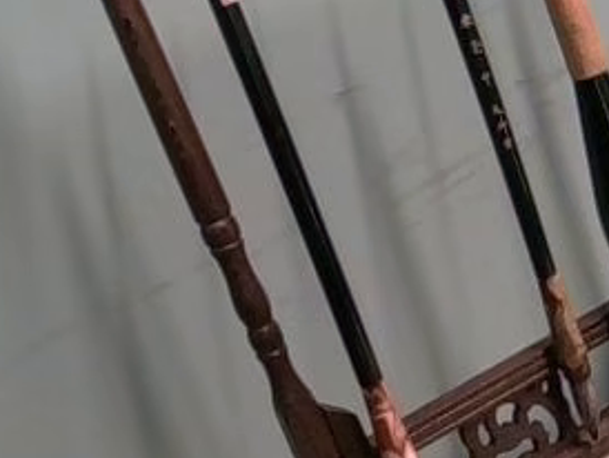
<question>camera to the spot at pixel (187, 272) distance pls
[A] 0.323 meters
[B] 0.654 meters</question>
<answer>A</answer>
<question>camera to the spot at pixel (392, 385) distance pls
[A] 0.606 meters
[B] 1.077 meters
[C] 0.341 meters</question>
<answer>C</answer>
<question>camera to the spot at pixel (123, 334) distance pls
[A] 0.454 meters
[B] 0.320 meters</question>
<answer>B</answer>
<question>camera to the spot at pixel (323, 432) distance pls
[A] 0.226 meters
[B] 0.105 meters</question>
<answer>A</answer>
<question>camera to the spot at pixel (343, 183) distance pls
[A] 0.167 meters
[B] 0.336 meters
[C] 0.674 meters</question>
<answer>B</answer>
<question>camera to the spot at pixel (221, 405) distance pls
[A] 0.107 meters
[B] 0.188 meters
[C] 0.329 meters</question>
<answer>C</answer>
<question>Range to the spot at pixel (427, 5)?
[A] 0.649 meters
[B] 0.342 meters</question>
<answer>B</answer>
